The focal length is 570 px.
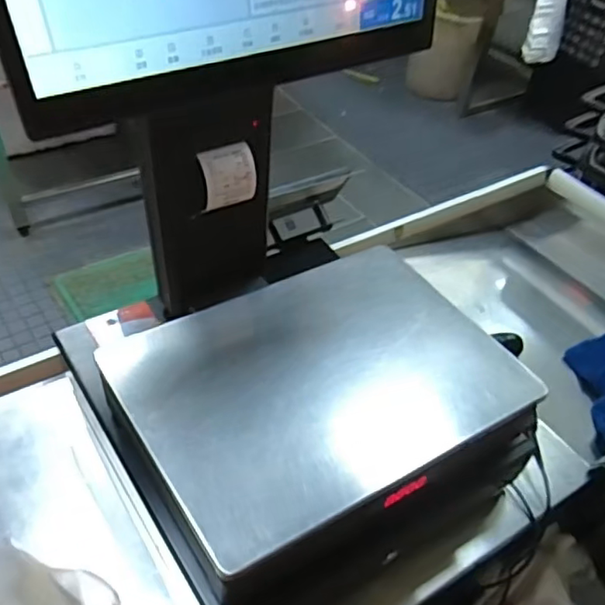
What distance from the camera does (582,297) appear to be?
4.039 ft

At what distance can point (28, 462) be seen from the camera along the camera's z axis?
0.67 metres

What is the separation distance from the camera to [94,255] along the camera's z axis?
94.48 inches

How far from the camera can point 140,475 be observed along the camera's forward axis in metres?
0.56

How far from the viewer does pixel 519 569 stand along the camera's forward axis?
2.660 feet

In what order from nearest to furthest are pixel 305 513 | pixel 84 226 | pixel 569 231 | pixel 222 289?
pixel 305 513
pixel 222 289
pixel 569 231
pixel 84 226

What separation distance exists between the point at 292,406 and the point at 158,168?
0.869 ft

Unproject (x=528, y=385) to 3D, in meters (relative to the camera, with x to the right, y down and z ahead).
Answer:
(0.231, 0.089, 0.583)

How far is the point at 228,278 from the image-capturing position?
700 mm

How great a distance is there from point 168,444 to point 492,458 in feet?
1.40

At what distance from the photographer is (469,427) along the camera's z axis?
0.54 metres

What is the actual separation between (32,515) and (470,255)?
3.701 feet

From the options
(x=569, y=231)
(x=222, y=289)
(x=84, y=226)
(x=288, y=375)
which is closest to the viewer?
(x=288, y=375)

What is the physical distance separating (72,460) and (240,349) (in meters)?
0.28

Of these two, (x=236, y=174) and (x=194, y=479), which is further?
(x=236, y=174)

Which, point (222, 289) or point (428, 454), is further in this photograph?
point (222, 289)

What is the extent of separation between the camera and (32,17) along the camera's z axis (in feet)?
1.30

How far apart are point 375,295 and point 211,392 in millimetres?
235

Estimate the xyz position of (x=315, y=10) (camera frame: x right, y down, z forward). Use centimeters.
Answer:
(0.9, -22.5, 51.1)

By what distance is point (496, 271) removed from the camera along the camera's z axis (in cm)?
138.4

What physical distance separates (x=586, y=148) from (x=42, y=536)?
4.079ft

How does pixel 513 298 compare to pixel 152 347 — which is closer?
pixel 152 347

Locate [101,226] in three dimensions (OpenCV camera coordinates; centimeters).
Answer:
(-82.5, -28.3, 240.2)
